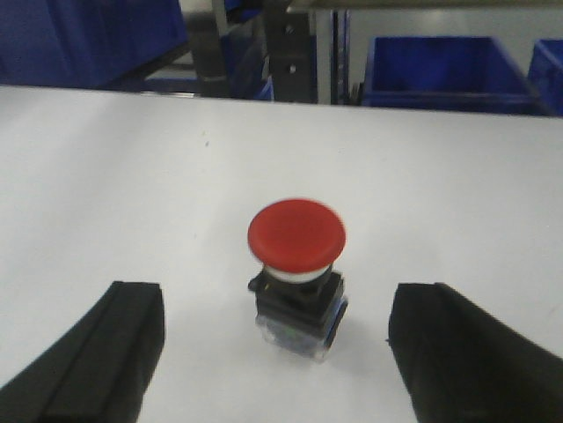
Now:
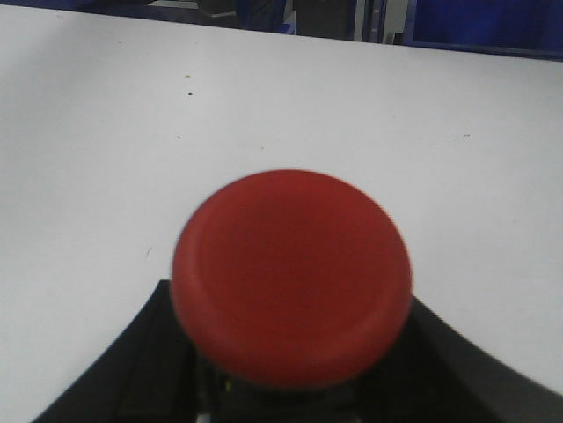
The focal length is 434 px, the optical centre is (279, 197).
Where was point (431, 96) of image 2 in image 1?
[359, 138]
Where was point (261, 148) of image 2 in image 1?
[255, 176]
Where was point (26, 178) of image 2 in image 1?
[111, 203]
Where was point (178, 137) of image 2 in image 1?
[202, 172]
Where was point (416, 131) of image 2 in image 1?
[349, 160]
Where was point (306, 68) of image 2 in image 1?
[280, 124]
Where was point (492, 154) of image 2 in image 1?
[392, 171]
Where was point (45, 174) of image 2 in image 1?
[122, 200]
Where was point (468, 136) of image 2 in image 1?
[379, 161]
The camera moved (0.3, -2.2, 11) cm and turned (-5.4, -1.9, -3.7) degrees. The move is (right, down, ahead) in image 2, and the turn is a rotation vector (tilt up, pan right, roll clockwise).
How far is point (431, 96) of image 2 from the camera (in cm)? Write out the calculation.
Same point in image 1: (359, 138)
Lens distortion: small
Corrected for the turn = (359, 138) rotated by (5.4, 1.9, 3.7) degrees = (381, 101)
Shift in x = 381 - 431 = -50 px
Pixels from centre = 381 - 279 = 102 px
Depth = (focal length × move right - pixels from centre × move ahead) / shift = (434 × 0.3 - 102 × 11) / (-50) = (130.2 - 1122) / (-50) = -991.8 / (-50) = 19.8 cm
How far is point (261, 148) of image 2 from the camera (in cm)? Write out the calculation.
Same point in image 1: (255, 176)
Lens distortion: small
Corrected for the turn = (255, 176) rotated by (5.4, 1.9, 3.7) degrees = (272, 134)
Shift in y = 134 - 148 = -14 px
Pixels from centre = 134 - 197 = -63 px
Depth = (focal length × move down - pixels from centre × move ahead) / shift = (434 × (-2.2) - (-63) × 11) / (-14) = (-954.8 - (-693)) / (-14) = -261.8 / (-14) = 18.7 cm
